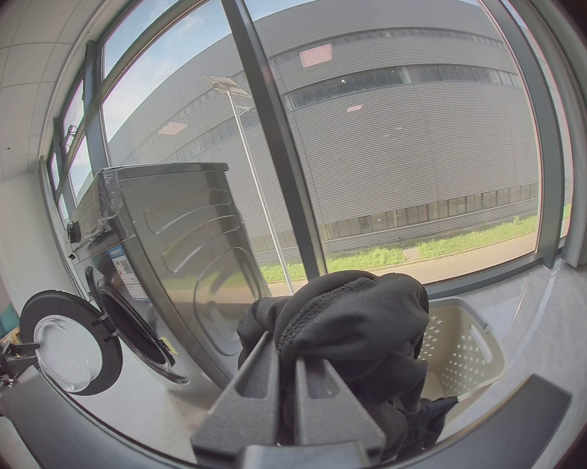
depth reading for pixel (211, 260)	41 centimetres
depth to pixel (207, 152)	79 centimetres
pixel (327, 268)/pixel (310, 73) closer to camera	pixel (310, 73)
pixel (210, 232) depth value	43 centimetres
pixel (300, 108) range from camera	63 centimetres
